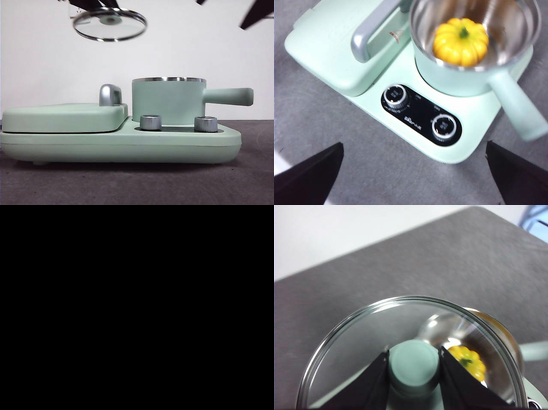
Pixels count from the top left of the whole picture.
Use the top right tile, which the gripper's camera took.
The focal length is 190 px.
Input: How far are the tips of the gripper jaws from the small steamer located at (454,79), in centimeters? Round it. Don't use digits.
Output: fourteen centimetres
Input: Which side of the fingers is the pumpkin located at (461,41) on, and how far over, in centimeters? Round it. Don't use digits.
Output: right: six centimetres
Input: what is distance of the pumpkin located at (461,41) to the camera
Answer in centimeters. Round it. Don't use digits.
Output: twenty-six centimetres
